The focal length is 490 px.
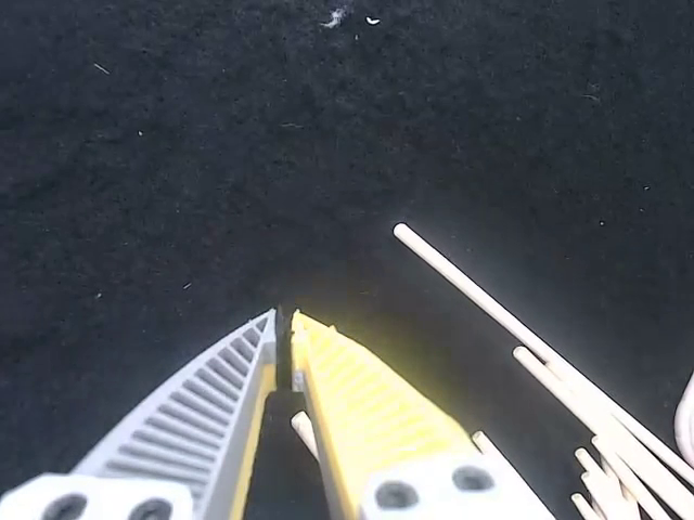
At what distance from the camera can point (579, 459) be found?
0.196 metres

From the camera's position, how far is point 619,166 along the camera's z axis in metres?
0.239

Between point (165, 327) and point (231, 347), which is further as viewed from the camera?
point (165, 327)

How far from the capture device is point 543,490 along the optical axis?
0.189 metres

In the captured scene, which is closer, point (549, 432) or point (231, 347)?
point (231, 347)

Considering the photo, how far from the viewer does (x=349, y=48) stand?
0.689 ft

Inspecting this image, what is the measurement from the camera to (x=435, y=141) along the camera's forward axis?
8.34 inches

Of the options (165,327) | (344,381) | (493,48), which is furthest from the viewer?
(493,48)

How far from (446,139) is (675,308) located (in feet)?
0.439

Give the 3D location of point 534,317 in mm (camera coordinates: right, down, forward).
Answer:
(83, 27, 206)

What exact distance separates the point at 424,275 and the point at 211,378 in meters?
0.111

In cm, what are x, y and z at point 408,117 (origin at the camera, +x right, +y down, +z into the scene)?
(3.1, -5.8, 21.1)

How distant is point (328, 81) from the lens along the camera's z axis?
0.203 metres

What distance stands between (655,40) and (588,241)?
135mm

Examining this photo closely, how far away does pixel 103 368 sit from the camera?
6.18 inches

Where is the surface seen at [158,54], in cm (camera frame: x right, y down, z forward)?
(-6.6, -7.4, 18.5)

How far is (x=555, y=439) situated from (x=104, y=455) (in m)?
0.175

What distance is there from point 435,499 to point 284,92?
0.164 metres

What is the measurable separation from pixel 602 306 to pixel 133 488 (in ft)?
0.682

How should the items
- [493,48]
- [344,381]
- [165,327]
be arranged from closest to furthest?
[344,381] → [165,327] → [493,48]

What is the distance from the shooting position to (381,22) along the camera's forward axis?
8.57 inches

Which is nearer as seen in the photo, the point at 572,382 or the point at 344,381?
the point at 344,381

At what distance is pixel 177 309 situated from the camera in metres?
0.167
